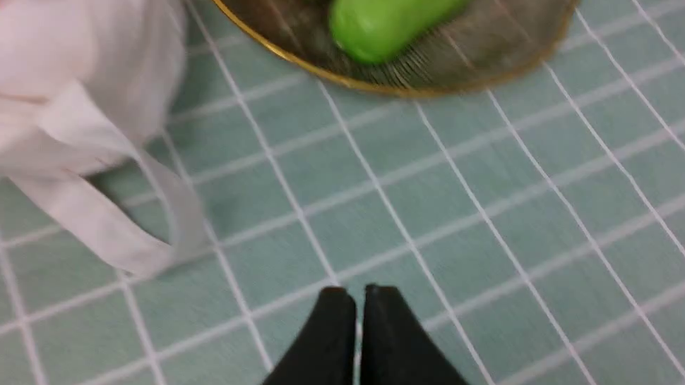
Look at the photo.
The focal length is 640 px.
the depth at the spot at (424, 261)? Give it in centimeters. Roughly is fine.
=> Its depth is about 33 centimeters.
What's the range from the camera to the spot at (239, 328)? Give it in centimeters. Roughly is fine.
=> Roughly 30 centimeters.
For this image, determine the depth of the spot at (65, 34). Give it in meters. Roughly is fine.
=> 0.25 meters or so.
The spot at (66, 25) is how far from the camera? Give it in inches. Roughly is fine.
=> Close to 10 inches.
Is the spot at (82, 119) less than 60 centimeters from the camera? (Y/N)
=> Y
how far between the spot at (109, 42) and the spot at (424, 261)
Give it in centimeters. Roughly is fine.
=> The distance is about 18 centimeters.
